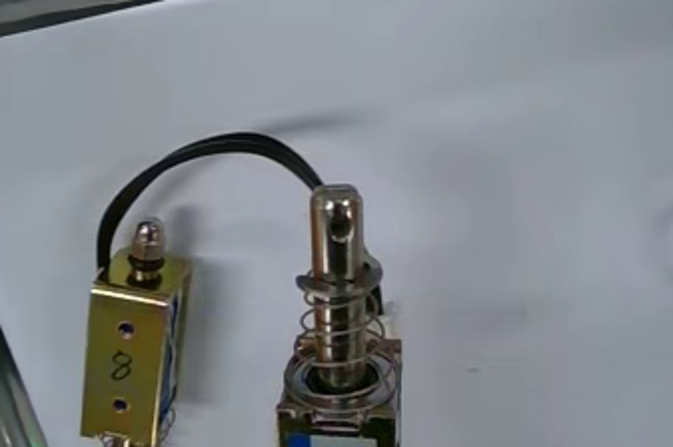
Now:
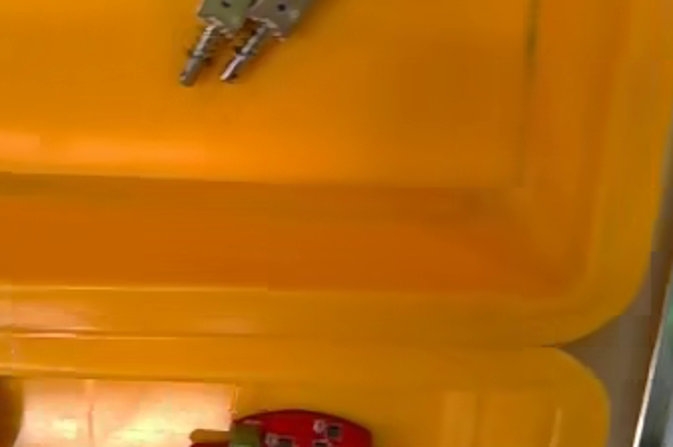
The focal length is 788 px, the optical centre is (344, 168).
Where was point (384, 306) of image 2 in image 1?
out of view
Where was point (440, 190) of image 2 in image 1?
out of view
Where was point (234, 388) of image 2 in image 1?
out of view
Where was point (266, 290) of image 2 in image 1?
out of view
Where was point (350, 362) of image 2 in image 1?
out of view
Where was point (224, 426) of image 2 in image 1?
out of view
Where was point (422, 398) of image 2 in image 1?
out of view
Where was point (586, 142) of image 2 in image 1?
out of view
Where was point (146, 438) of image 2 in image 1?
out of view
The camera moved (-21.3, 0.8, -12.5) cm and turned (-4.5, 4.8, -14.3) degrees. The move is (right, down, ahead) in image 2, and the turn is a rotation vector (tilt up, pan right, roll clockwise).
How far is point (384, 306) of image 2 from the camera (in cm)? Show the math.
In image 1: out of view, so can't triangulate
Estimated depth ≈ 20.9 cm
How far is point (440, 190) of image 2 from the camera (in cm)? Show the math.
In image 1: out of view, so can't triangulate
Estimated depth ≈ 26.6 cm
